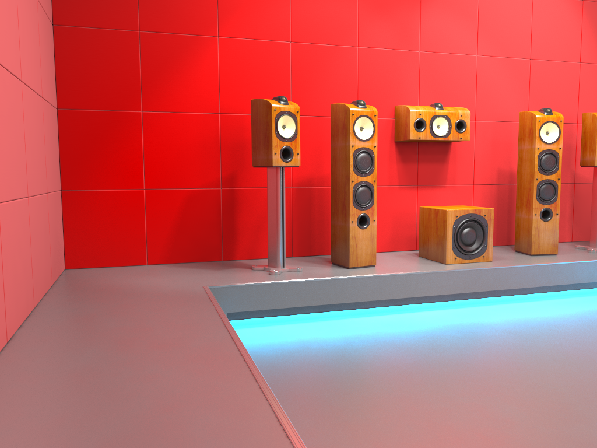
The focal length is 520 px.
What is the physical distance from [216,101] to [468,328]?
2.12 m

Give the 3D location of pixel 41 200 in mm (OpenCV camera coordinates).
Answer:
(-1278, -114, 2566)

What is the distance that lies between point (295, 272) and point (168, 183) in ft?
3.44

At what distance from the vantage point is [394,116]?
3.84 metres

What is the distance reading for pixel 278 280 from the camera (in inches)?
114

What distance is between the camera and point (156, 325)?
6.76 feet

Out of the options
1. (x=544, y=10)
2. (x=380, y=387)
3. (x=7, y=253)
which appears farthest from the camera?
(x=544, y=10)

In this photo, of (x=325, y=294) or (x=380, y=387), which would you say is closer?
(x=380, y=387)

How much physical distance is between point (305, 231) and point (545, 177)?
1741mm

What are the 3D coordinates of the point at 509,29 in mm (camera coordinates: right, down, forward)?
(1656, -1528, 4062)

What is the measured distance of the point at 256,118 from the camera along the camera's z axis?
3.12m

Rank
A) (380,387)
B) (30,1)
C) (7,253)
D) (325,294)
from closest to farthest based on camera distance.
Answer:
1. (7,253)
2. (380,387)
3. (30,1)
4. (325,294)

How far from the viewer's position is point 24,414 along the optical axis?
130 centimetres

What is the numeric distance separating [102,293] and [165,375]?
4.02 feet

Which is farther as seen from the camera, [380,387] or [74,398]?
[380,387]

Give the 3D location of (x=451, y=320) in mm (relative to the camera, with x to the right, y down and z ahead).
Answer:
(883, 557, 2983)

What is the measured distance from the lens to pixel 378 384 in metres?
2.08

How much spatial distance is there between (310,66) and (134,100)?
1212mm

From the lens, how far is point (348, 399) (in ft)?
6.38

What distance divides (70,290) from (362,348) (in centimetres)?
153

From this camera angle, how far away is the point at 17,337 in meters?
1.92

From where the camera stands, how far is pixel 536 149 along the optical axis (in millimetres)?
3626

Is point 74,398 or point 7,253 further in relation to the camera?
point 7,253
